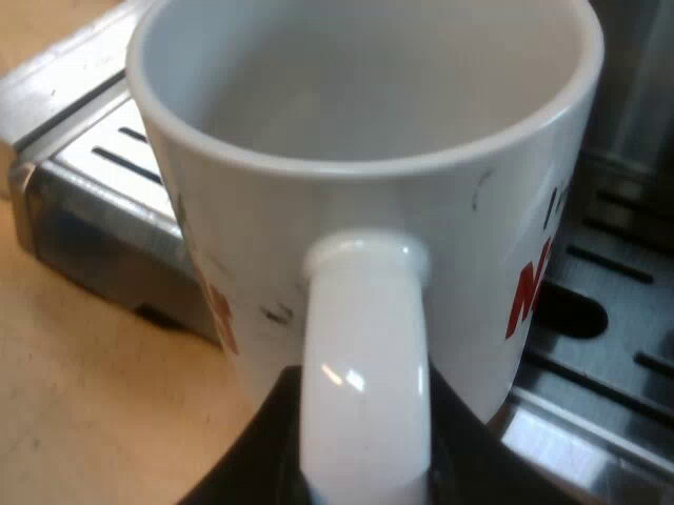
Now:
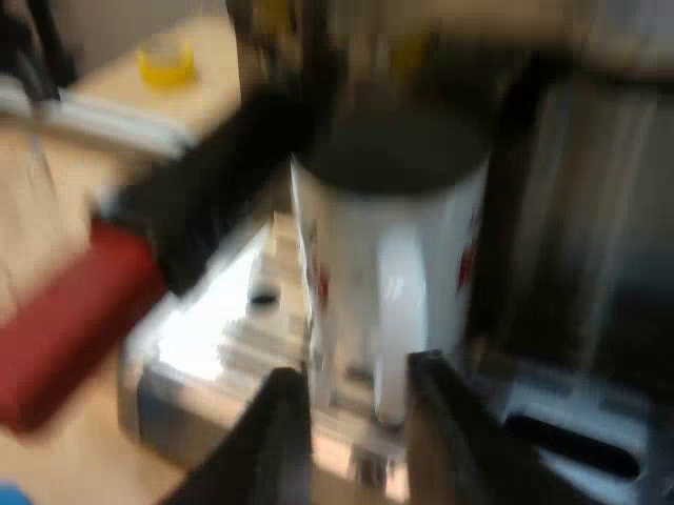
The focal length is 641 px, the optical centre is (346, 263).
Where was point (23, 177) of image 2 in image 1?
out of view
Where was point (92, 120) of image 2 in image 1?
out of view
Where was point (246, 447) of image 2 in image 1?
on the gripper
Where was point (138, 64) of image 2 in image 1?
out of view
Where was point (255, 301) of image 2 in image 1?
hidden
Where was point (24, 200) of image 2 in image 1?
out of view
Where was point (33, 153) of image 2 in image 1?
out of view
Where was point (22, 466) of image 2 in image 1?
out of view
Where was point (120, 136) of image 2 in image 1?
out of view
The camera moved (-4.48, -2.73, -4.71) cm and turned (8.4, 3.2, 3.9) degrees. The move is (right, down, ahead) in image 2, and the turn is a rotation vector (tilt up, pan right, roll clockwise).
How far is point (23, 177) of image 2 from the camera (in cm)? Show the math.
In image 1: out of view, so can't triangulate
Estimated depth ≈ 36.8 cm
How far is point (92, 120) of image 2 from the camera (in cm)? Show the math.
In image 1: out of view, so can't triangulate
Estimated depth ≈ 55.3 cm
